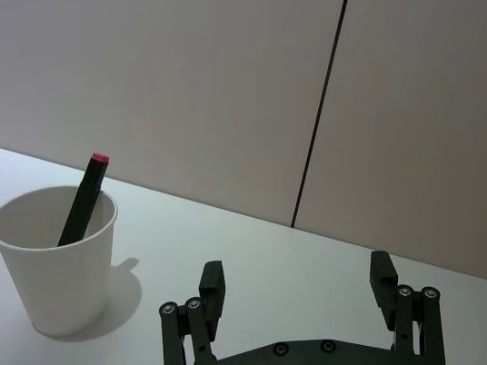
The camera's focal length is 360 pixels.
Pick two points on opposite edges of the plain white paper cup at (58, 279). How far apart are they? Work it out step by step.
Real span ~ 13.5 cm
Edges: (58, 187), (58, 335)
Span in the image = 335 - 187 = 148 px
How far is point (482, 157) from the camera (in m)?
0.415
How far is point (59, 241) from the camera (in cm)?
31.4
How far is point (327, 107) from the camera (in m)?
0.429
